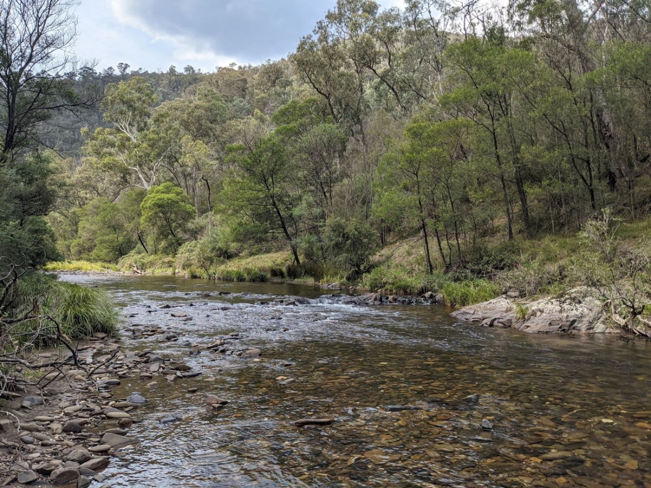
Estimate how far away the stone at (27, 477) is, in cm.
405.1
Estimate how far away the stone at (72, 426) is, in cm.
533.6
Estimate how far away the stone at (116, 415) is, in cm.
586.7
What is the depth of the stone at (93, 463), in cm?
447.3
